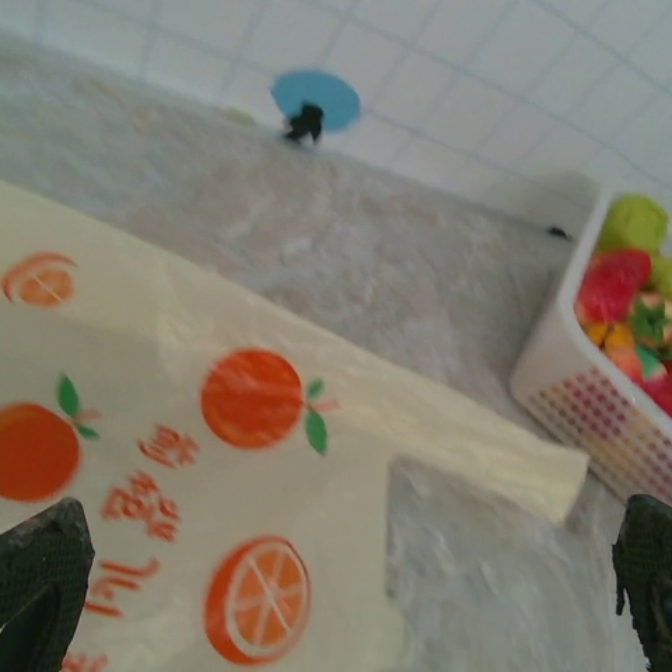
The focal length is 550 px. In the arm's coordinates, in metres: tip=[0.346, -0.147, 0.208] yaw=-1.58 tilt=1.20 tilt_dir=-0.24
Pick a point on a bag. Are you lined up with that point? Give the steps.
Bag: pixel (181, 420)
Spot straight below the gripper: (116, 663)
Gap right in the image ≈ 0.006 m
Gap up in the image ≈ 0.119 m
Image right, in the arm's axes = (cos(yaw), sin(yaw)) = (cos(-1.58), sin(-1.58)) = (-0.009, -1.000)
Image up, in the arm's axes = (-sin(yaw), cos(yaw)) = (1.000, -0.009)
Move = gap right · image right + gap up · image up = 0.006 · (-0.009, -1.000) + 0.119 · (1.000, -0.009) = (0.119, -0.007) m
Goal = tip + move = (0.346, -0.147) + (0.119, -0.007) = (0.465, -0.154) m
Length of the move = √(0.119² + (-0.007)²) = 0.119 m
Lined up (within 0.02 m)? 0.119 ≥ 0.02, so no
